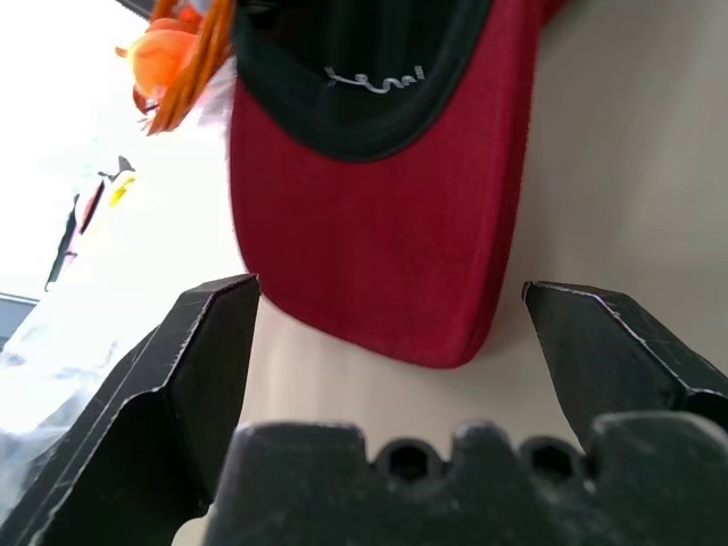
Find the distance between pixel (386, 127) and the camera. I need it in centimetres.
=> It's about 15.3 centimetres away.
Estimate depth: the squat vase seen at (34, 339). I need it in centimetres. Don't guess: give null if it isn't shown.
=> null
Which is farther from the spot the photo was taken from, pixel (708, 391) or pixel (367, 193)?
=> Pixel (367, 193), by depth.
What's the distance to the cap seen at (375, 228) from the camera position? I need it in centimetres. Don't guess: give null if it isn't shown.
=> Depth: 15.6 centimetres.
